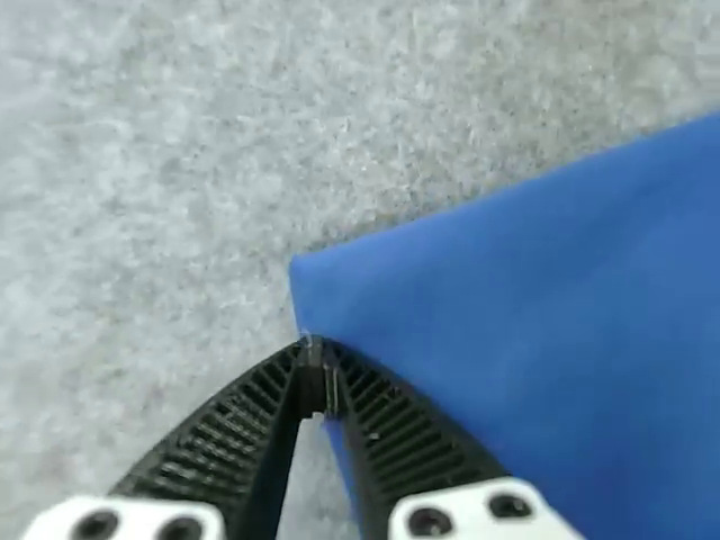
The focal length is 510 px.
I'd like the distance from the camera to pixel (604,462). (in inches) It's 5.3 inches away.
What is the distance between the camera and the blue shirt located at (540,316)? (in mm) About 132 millimeters from the camera.
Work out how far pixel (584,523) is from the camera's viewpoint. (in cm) That's 13.6 centimeters.
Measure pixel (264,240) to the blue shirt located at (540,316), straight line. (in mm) Just about 74 millimeters.
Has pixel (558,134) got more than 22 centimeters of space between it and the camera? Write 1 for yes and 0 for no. 0
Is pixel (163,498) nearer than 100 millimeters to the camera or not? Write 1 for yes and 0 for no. 1
